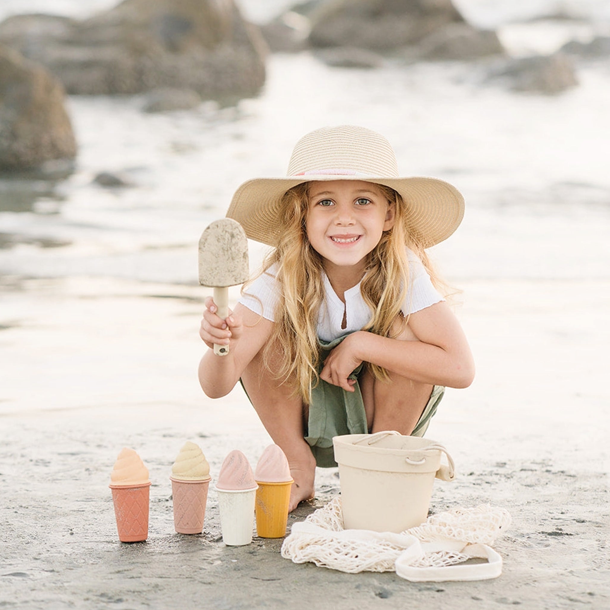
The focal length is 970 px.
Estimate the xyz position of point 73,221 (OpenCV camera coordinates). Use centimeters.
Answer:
(-205, -74, 863)

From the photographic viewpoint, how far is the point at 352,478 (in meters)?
2.37

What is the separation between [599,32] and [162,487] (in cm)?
3036

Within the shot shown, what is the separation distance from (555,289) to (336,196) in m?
3.61

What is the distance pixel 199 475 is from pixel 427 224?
44.0 inches

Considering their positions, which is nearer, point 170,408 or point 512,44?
point 170,408

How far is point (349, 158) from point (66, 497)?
125 cm

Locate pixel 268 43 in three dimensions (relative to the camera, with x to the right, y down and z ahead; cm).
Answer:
(-114, -818, 3046)

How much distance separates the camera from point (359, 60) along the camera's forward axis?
2475 centimetres

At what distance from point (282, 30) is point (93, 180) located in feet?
69.0

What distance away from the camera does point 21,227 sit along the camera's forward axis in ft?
27.0

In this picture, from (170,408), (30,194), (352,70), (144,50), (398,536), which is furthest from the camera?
(352,70)

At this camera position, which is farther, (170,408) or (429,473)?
(170,408)

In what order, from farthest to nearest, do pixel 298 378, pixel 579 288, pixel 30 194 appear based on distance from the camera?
1. pixel 30 194
2. pixel 579 288
3. pixel 298 378

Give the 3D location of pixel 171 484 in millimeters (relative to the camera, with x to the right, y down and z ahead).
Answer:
(-389, 523, 2836)

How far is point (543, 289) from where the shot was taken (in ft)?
20.1

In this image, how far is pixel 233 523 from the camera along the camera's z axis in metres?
2.37

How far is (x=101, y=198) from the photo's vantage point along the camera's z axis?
10259 millimetres

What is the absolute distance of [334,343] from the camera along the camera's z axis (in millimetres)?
2805

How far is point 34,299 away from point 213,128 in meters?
10.4

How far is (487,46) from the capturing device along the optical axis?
25220 mm

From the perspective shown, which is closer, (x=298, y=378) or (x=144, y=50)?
(x=298, y=378)

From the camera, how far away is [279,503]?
2451mm
